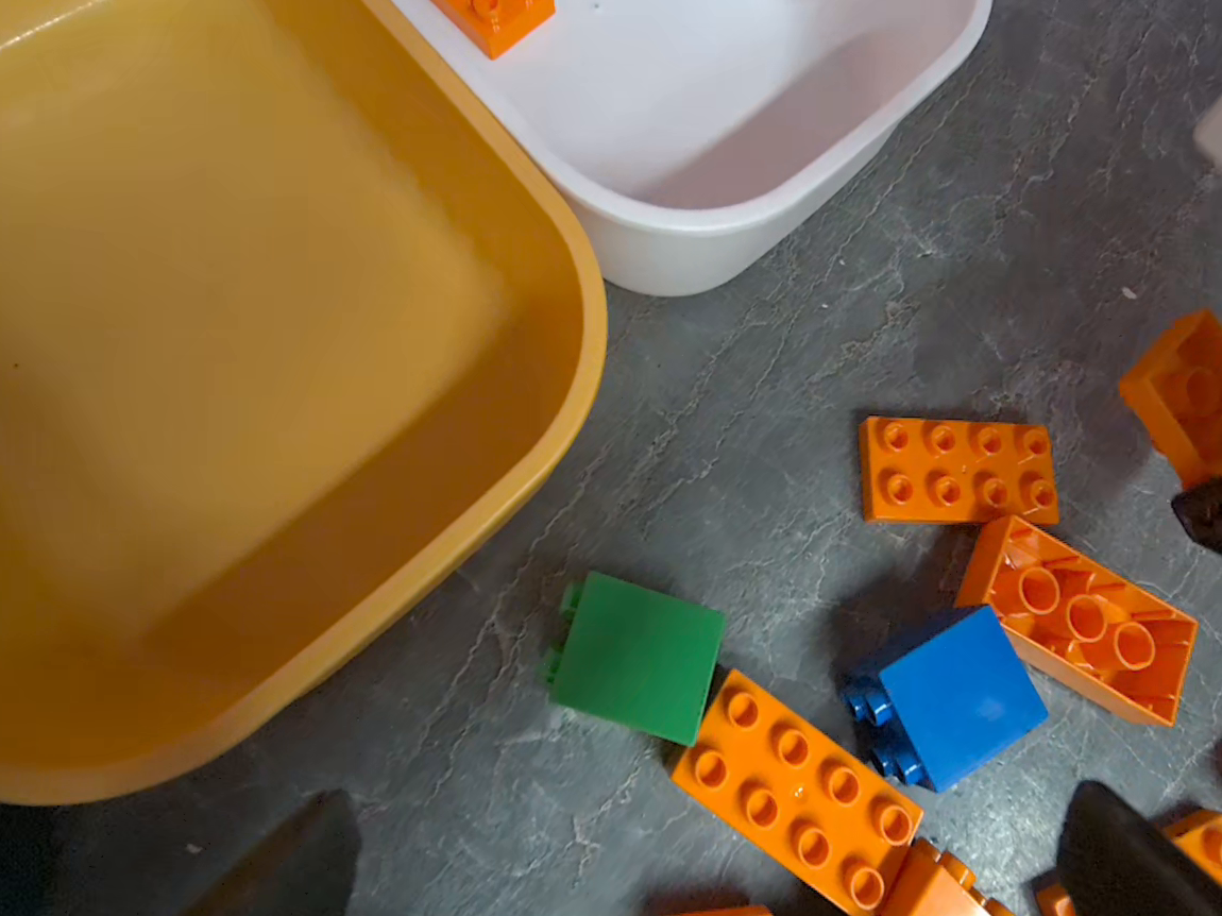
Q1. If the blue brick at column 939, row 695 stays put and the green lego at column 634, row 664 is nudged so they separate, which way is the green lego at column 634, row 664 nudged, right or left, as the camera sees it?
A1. left

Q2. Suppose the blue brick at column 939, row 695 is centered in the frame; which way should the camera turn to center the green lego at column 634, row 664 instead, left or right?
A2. left

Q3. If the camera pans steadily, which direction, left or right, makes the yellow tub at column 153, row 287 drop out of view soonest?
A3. right

